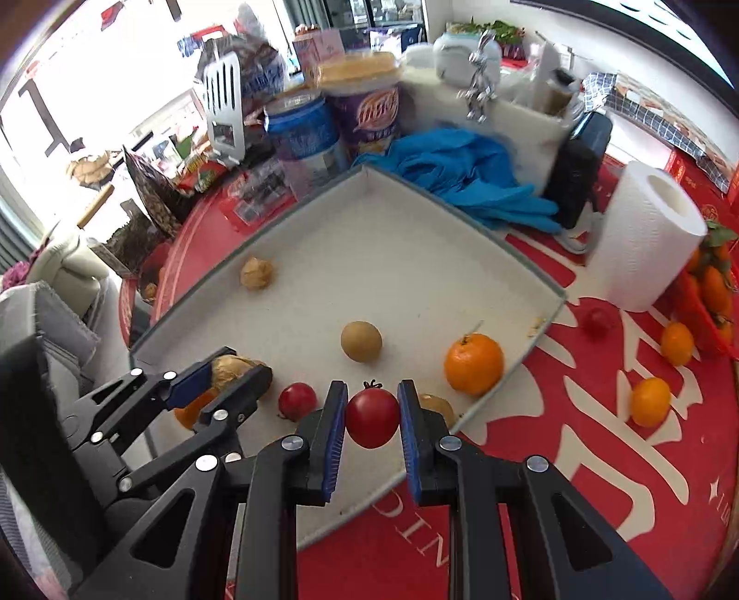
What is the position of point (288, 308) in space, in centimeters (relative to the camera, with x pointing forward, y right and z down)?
(21.8, -6.6, -0.6)

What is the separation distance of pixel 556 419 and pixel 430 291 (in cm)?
12.8

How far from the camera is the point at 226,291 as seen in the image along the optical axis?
23.1 centimetres

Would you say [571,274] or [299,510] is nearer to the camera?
[299,510]

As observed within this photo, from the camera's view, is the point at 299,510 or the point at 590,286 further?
the point at 590,286

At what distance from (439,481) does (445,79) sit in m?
0.282

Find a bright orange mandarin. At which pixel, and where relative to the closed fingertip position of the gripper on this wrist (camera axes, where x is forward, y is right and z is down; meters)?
[473,363], offset (0.014, 0.052, -0.011)

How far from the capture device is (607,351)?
15.9 centimetres

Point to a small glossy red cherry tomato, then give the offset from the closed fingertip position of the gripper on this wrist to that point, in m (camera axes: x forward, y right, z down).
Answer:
[372, 417], offset (-0.024, -0.001, 0.003)

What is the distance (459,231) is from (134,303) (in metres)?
0.537

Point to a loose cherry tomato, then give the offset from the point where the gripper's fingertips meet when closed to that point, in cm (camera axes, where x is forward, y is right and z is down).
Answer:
(596, 321), offset (2.8, 15.9, -3.3)

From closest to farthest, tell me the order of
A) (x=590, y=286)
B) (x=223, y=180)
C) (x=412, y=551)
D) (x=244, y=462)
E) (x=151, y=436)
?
(x=244, y=462) → (x=412, y=551) → (x=151, y=436) → (x=590, y=286) → (x=223, y=180)

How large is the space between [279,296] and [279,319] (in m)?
0.022

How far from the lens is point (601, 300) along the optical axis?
0.178m

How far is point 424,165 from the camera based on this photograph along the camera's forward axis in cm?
22.8

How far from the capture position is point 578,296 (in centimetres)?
18.4

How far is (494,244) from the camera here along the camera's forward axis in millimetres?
181

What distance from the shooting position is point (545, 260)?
204mm

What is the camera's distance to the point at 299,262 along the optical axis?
0.783 ft

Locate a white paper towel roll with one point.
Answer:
[644, 239]

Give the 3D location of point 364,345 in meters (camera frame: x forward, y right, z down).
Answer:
(0.170, -0.005, 0.018)
